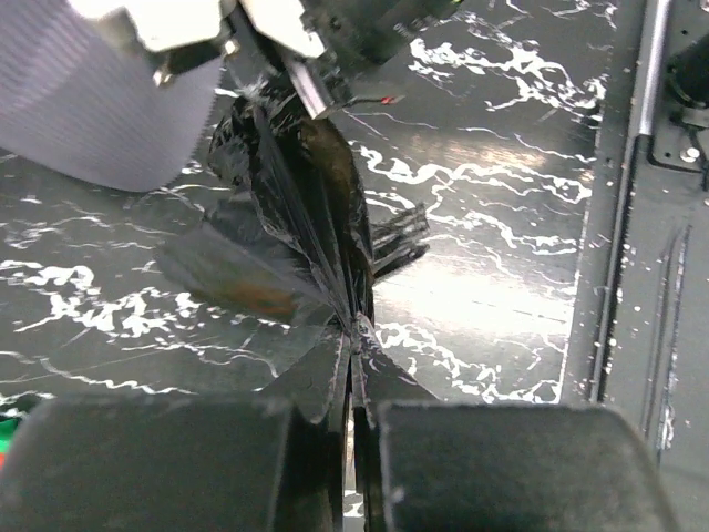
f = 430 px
What's the range from the camera to pixel column 483, row 231?
44.6 centimeters.
Can you tell how far pixel column 199, row 53 is from the camera?
12.9 centimeters.
From where this photo was taken, how far away is pixel column 102, row 65?
27.4 centimeters.
Camera distance of pixel column 80, row 204?
44.7 centimeters.
